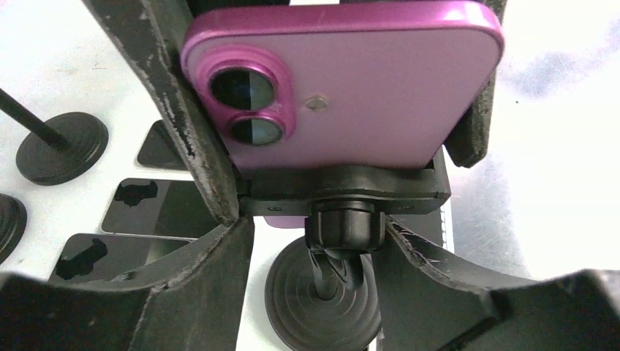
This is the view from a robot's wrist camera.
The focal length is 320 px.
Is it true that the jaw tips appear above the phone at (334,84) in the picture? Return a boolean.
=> False
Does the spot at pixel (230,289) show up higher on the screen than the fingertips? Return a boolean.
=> False
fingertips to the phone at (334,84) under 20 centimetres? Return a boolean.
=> True
